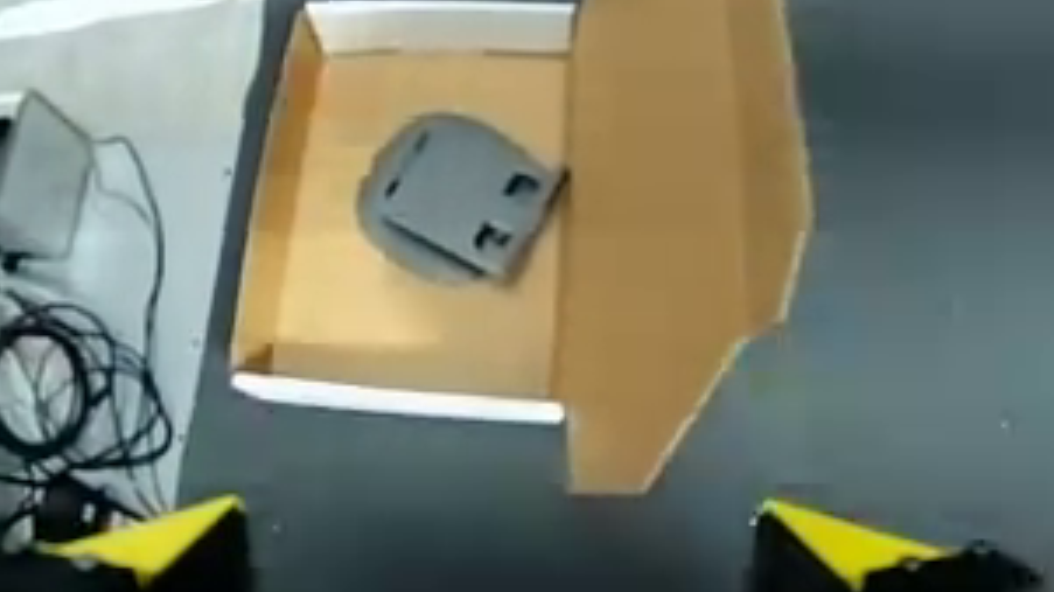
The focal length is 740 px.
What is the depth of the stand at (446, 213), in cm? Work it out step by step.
True size ≈ 7.9 cm
Edge pixels: (413, 269), (496, 131)
Apparent size = √((496 - 413)² + (269 - 131)²) = 161 px
Depth = focal length · true size / apparent size = 740 · 7.9 / 161 = 36.3 cm
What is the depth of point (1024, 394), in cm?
31.6
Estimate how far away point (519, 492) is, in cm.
32.0
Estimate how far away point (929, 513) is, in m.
0.301
